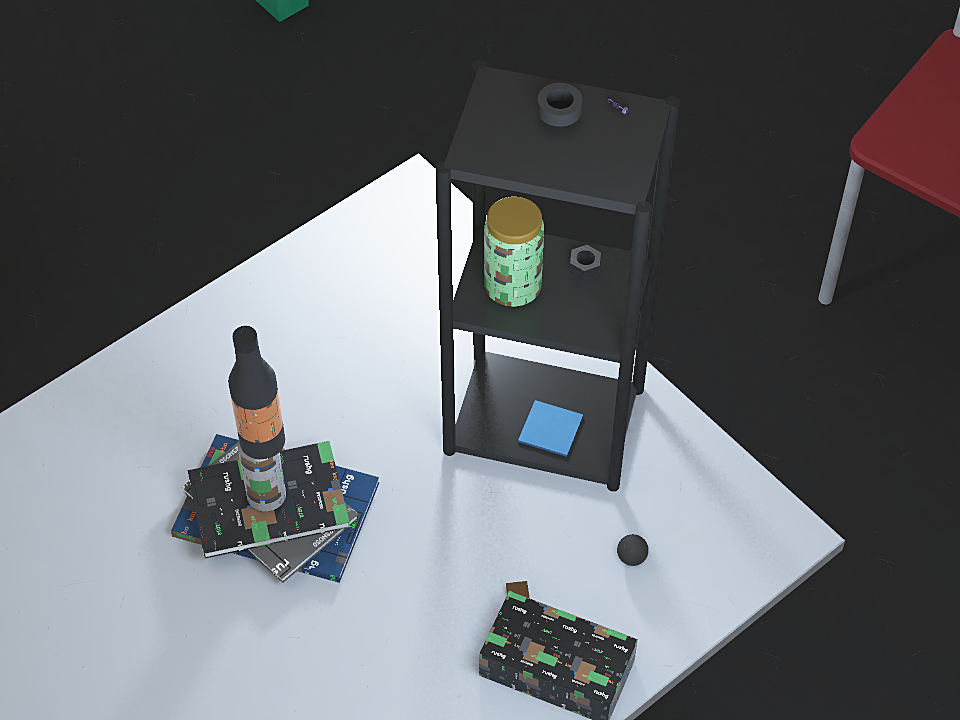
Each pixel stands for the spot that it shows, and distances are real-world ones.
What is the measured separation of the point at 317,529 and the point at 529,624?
0.325 m

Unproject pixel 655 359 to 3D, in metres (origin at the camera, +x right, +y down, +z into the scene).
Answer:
(0.353, -0.001, 3.783)

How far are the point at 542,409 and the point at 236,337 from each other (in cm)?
56.5

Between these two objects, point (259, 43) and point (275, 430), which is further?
point (259, 43)

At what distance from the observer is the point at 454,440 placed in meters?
2.632

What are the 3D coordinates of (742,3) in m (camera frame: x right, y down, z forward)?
(0.612, -0.831, 4.379)

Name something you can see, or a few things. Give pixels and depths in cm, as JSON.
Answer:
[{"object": "box", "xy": [557, 657], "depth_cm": 240.4}, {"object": "tile", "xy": [550, 428], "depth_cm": 265.8}]

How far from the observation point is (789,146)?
4.119 meters

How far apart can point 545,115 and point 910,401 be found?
5.722 feet

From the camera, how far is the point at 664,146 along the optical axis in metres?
2.288

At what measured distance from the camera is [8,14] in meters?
4.357

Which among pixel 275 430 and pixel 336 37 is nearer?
pixel 275 430

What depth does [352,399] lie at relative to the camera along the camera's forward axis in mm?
2714

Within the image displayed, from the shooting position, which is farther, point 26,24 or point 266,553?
point 26,24

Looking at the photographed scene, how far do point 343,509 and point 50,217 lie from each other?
1692 mm

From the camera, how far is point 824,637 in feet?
11.219

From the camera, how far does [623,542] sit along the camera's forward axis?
2531 mm

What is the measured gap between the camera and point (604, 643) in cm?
241.5
